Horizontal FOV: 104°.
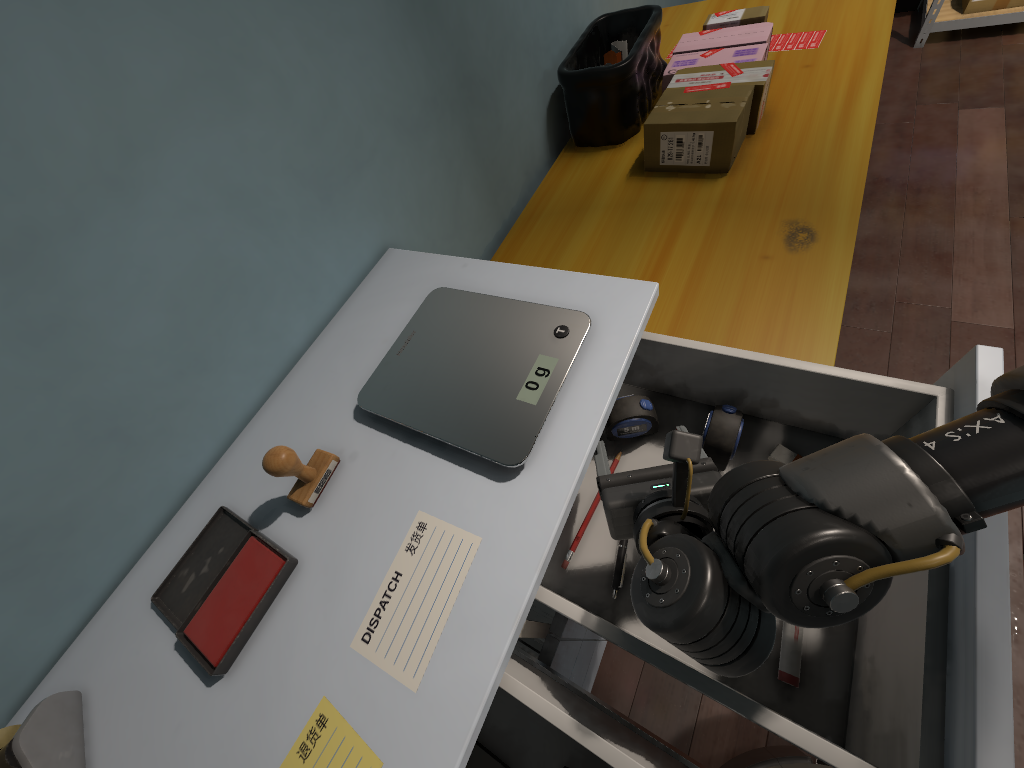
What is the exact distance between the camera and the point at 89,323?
393 millimetres

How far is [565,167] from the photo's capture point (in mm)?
1004

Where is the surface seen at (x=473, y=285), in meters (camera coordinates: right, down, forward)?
(-0.054, -0.139, 0.564)

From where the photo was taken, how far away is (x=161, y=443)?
1.542 ft

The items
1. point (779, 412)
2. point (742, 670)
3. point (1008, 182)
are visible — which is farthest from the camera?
point (1008, 182)

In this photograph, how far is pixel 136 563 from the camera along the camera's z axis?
474mm

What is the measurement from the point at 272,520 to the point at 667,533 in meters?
0.417

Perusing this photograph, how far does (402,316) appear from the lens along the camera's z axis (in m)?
0.573

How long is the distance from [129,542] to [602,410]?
0.566 m

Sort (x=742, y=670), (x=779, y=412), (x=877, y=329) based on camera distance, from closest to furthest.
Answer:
1. (x=742, y=670)
2. (x=779, y=412)
3. (x=877, y=329)

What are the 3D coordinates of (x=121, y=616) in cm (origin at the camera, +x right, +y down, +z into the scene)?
(-43.1, 25.7, 44.1)

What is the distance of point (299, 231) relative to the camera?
0.546 m

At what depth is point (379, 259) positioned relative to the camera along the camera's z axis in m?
0.672

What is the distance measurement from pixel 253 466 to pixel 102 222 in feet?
0.961

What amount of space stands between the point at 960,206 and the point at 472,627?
2211mm

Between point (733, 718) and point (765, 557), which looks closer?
point (765, 557)

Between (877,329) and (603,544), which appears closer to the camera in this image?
(603,544)

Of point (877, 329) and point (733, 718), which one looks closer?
point (733, 718)

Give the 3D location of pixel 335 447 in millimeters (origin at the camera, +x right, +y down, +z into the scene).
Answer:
(-212, 76, 480)

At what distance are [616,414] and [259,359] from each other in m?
0.487

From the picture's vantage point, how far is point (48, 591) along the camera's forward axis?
1.367ft

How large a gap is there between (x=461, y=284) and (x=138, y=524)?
1.609 feet

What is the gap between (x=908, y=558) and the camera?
0.725 feet
